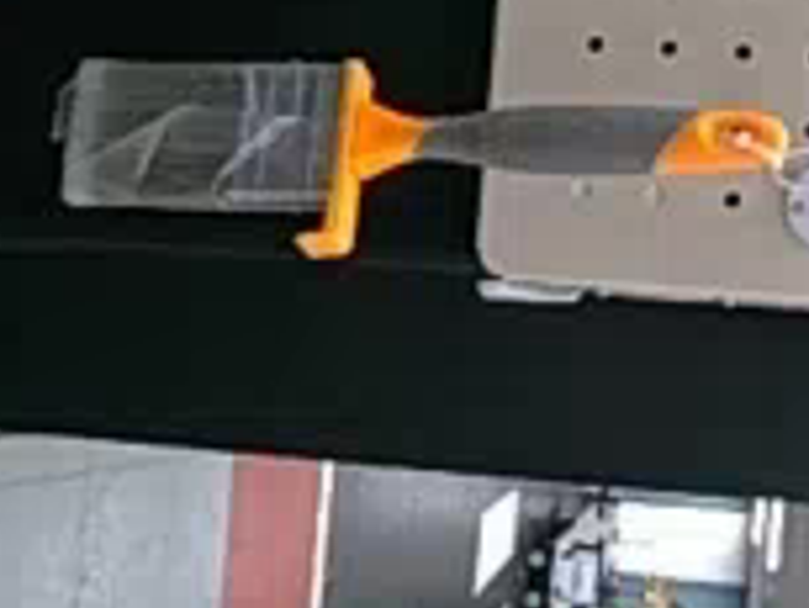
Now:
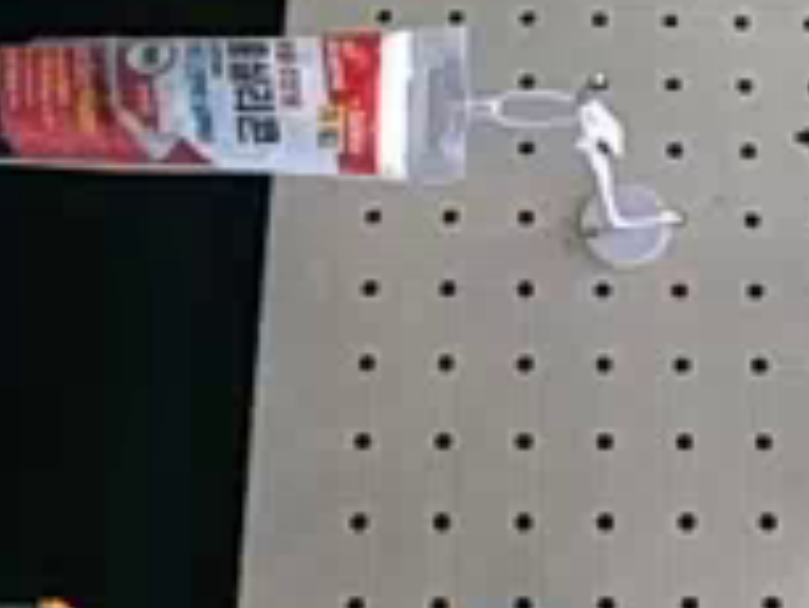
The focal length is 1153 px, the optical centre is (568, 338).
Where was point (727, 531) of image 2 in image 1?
out of view
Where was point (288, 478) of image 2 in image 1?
[533, 2]
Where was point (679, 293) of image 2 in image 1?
out of view
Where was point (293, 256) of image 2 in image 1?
out of view
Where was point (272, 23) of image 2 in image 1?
out of view
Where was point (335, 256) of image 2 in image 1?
out of view
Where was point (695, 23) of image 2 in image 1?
out of view
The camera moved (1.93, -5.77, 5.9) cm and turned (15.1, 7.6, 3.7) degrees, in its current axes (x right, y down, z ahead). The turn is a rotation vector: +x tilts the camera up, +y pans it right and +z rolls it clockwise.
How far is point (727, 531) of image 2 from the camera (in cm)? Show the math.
Same point in image 1: out of view, so can't triangulate
Depth ≈ 40.9 cm
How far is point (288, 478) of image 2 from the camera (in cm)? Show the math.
Same point in image 1: (533, 2)
Lens distortion: small
Corrected for the turn = (533, 2) rotated by (-15.1, -7.6, -3.7) degrees = (371, 321)
Disparity in y = 321 - 478 = -157 px
Pixels from centre = 321 - 338 = -17 px
Depth = (focal length * move down - pixels from centre * move ahead) / disparity = (1153 * (-5.77) - (-17) * 5.9) / (-157) = (-6652.81 - (-100.3)) / (-157) = -6552.51 / (-157) = 41.7 cm
